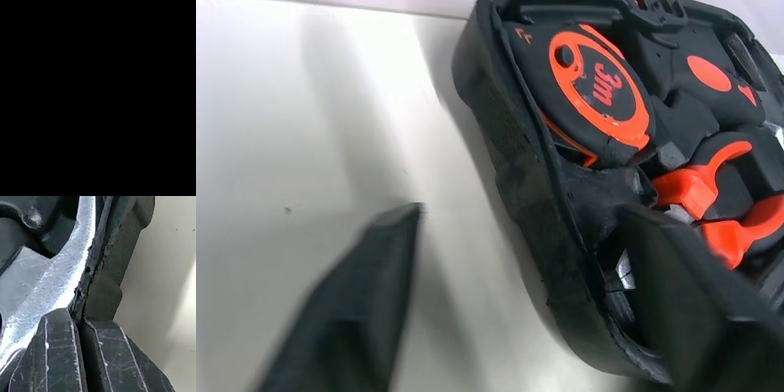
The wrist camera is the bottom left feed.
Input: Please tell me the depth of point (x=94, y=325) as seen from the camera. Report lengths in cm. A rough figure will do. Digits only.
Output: 9
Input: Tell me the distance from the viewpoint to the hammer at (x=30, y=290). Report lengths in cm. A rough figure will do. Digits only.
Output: 11
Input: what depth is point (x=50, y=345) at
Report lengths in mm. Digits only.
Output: 75
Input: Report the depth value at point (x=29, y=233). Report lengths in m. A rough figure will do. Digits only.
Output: 0.14
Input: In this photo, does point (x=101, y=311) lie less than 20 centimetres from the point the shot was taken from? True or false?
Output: True
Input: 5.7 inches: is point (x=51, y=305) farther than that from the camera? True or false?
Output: False
